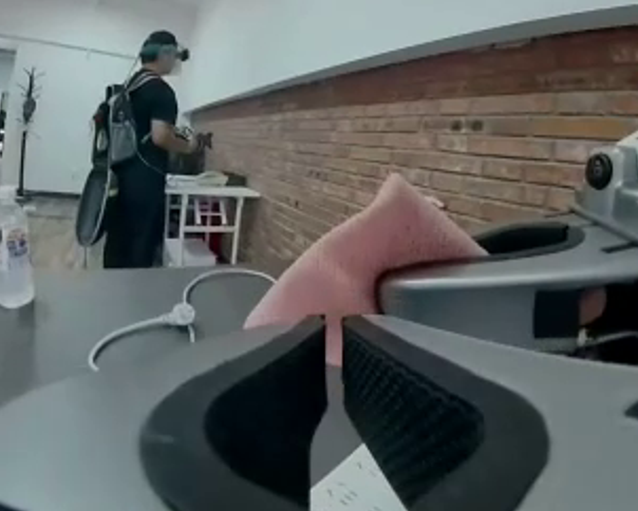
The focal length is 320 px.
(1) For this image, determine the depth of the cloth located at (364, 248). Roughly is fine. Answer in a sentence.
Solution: The cloth located at (364, 248) appears at a camera distance of 5 inches.
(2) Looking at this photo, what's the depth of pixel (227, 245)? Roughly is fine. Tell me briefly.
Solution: The distance between the lens and pixel (227, 245) is 90 inches.
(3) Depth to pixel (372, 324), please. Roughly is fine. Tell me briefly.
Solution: Measured from the camera, pixel (372, 324) is 4 inches away.
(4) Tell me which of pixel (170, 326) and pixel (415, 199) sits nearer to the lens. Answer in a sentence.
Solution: For pixel (170, 326) versus pixel (415, 199), closer to the camera is pixel (415, 199).
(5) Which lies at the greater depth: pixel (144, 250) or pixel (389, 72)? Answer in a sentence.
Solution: Between pixel (144, 250) and pixel (389, 72), the object deeper in the scene is pixel (144, 250).
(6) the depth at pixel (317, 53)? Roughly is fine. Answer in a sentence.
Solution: The distance from the camera to pixel (317, 53) comes out to 47 inches.
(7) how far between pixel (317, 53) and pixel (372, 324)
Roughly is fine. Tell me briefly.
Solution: Between pixel (317, 53) and pixel (372, 324), the distance is 56 inches.
